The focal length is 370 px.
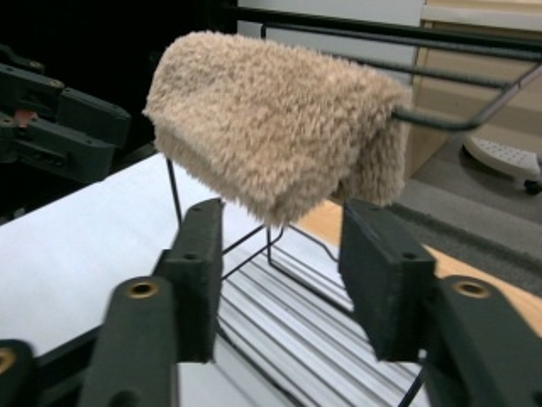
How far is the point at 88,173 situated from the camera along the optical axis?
0.188 meters

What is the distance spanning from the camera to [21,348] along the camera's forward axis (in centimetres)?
5.5

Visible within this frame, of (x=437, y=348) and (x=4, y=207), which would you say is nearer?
(x=437, y=348)

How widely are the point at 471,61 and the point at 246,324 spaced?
1.213 meters

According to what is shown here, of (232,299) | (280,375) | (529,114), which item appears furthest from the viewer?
(529,114)

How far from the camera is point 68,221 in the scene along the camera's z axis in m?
0.509

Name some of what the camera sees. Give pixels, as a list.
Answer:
- towel [273, 119]

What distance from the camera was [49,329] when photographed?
0.367 m

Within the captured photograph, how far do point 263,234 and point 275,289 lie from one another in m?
0.093

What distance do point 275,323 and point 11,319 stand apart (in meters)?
0.282

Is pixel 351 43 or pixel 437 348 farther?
pixel 351 43

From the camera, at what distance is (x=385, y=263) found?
73mm

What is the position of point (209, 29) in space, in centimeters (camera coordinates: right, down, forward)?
(-23.9, -66.8, 139.9)

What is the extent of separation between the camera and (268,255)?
17.07 inches

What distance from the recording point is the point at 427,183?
5.394 feet

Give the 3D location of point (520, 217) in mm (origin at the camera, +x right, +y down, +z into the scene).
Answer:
(946, 55, 1444)

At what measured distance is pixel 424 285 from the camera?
7.3 centimetres

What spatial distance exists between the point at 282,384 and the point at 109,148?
251mm
